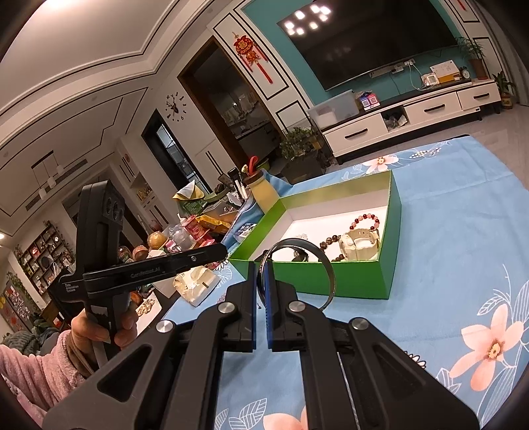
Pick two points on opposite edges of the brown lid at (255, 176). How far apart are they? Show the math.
Physical size ≈ 6.1 cm
Edge pixels: (244, 183), (262, 172)
Size in pixels = √((262 − 244)² + (183 − 172)²) = 21 px
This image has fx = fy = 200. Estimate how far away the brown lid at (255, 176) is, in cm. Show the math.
Distance = focal length × physical size / size in pixels = 200 × 6.1 / 21 = 58.1 cm
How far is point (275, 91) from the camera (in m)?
1.975
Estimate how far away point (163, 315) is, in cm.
47.0
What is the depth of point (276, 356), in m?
0.219
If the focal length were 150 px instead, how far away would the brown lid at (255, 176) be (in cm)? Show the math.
Distance = focal length × physical size / size in pixels = 150 × 6.1 / 21 = 43.6 cm
